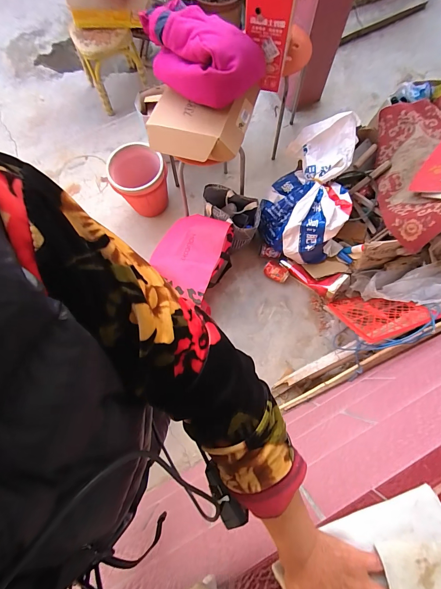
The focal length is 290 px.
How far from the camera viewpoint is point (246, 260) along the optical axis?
4.620 feet

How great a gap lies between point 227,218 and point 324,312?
0.60 metres

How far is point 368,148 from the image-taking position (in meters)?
1.29

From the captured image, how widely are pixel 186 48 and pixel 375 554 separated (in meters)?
1.20

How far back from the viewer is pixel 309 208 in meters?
1.15

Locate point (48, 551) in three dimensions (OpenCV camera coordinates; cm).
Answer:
(-11.0, 16.5, 19.2)

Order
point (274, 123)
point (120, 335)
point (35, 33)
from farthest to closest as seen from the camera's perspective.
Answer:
point (35, 33), point (274, 123), point (120, 335)

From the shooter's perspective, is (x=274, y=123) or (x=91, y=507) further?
(x=274, y=123)

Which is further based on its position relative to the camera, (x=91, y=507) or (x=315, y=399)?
(x=315, y=399)

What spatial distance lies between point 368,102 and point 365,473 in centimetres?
188.3

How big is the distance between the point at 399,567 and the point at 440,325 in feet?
3.19

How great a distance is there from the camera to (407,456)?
460mm

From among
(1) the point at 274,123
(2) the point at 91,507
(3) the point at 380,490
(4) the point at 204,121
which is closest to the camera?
(2) the point at 91,507

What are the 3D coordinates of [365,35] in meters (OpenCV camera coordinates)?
(0.890, -1.587, 1.779)

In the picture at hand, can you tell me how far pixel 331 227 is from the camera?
1.13m

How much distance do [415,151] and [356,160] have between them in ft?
0.71

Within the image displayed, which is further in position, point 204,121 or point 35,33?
point 35,33

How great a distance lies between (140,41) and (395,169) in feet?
5.39

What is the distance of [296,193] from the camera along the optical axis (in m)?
1.16

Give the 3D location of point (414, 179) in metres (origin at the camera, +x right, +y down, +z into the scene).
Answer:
(0.760, -0.451, 1.142)

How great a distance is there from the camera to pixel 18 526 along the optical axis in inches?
6.20

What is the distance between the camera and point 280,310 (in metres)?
1.34

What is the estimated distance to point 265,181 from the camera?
1.49 meters
